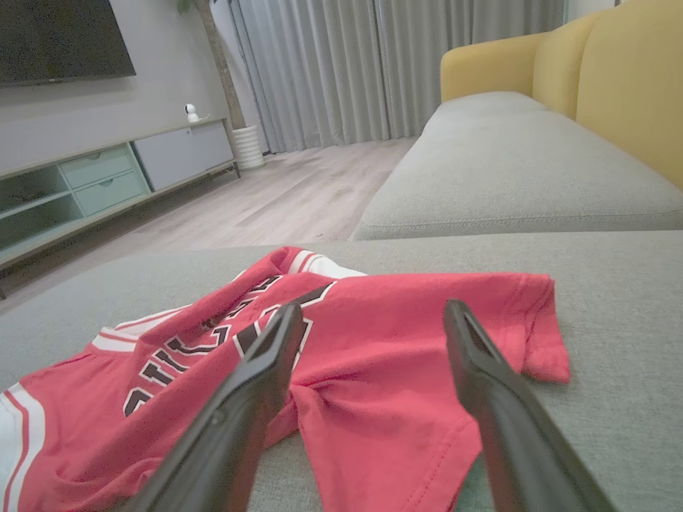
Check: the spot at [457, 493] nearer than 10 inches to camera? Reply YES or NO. YES
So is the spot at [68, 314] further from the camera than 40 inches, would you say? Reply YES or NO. NO
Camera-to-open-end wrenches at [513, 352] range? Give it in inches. I don't see any open-end wrenches in this image.
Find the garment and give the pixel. [368, 355]
